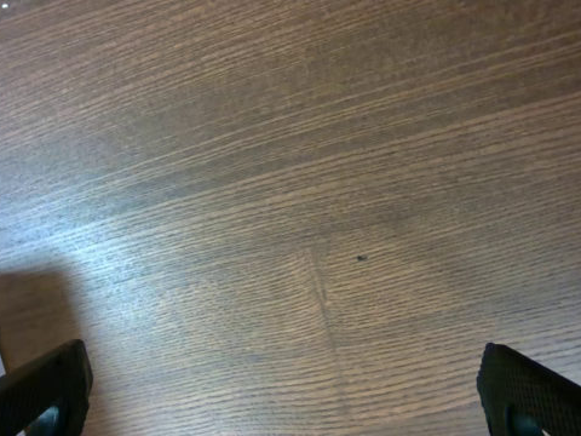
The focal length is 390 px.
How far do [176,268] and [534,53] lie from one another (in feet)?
0.71

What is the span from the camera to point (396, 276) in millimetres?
204

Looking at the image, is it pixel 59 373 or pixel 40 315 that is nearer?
pixel 59 373

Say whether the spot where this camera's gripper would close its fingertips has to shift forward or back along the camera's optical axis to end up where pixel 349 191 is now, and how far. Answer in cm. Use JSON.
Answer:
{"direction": "forward", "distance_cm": 11.1}

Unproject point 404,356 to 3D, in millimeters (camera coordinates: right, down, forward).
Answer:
(60, 73, 206)

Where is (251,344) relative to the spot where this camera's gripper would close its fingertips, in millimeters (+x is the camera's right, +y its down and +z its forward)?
(-21, 36, 123)

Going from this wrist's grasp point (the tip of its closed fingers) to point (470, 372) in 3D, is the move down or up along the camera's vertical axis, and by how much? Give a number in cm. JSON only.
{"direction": "down", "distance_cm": 4.5}

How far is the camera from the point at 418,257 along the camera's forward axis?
0.20 meters

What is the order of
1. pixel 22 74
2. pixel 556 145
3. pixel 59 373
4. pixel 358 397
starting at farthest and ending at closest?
pixel 22 74 → pixel 358 397 → pixel 556 145 → pixel 59 373

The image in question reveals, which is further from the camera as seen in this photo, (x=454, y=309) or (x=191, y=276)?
(x=191, y=276)

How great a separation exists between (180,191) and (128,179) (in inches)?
1.29

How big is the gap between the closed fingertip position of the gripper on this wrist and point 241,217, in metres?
0.13

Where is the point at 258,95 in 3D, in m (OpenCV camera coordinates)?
(-0.017, -0.066, 0.212)

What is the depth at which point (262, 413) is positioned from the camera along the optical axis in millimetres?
219

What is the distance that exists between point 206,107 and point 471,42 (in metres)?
0.14

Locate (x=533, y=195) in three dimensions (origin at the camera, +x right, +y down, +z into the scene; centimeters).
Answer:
(12.0, -1.1, 19.3)

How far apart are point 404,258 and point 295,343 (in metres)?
0.07

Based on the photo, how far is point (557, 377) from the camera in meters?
0.07

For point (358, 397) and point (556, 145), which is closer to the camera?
point (556, 145)

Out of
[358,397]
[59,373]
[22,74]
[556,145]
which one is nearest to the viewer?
[59,373]

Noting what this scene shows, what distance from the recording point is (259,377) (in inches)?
8.60

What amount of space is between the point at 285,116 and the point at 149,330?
14.4cm

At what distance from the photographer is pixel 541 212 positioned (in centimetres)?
19.2

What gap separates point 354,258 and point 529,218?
88 millimetres

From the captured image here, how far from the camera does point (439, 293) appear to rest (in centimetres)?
20.1

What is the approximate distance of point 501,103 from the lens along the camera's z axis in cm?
19.3

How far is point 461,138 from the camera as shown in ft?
0.65
